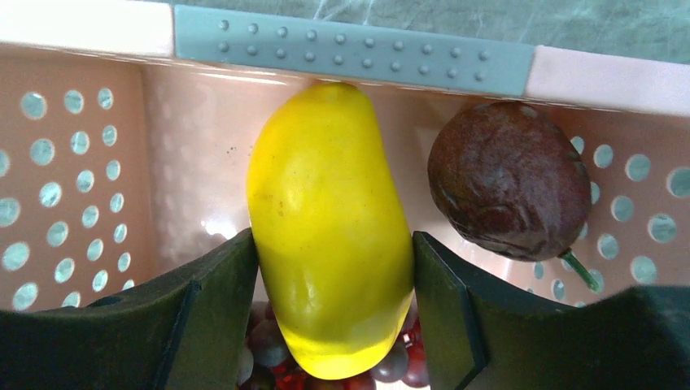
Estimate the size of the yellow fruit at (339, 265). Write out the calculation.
True span ≈ 10.8 cm
Opposite edges: (291, 98), (369, 368)
Span in pixels = √((369 − 291)² + (368 − 98)²) = 281 px
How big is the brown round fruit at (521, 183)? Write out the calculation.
True span ≈ 5.9 cm
Opposite edges: (431, 150), (590, 208)
Span in pixels = √((590 − 431)² + (208 − 150)²) = 169 px
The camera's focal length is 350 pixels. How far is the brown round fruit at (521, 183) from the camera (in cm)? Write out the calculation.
Depth = focal length × true span ÷ span in pixels = 350 × 5.9 ÷ 169 = 12.2 cm
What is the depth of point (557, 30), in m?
0.153
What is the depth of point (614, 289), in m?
0.122
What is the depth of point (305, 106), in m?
0.122
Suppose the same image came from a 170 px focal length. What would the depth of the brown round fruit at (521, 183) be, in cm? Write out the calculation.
Depth = focal length × true span ÷ span in pixels = 170 × 5.9 ÷ 169 = 5.9 cm
